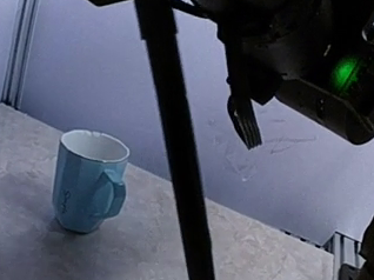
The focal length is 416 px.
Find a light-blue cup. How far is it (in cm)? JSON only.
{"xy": [89, 183], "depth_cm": 46.6}
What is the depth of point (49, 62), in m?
0.865
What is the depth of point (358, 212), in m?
0.657
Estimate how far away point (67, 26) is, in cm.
82.6
